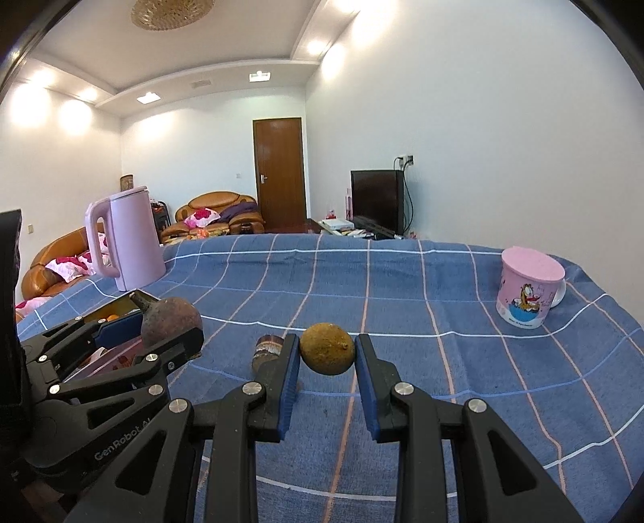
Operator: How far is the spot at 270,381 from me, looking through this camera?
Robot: about 8 cm
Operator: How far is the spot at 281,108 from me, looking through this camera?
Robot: about 364 cm
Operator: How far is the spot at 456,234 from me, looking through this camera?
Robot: about 124 cm
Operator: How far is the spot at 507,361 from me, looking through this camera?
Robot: about 20 cm
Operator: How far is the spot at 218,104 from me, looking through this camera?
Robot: about 327 cm
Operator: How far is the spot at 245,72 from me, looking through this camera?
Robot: about 268 cm
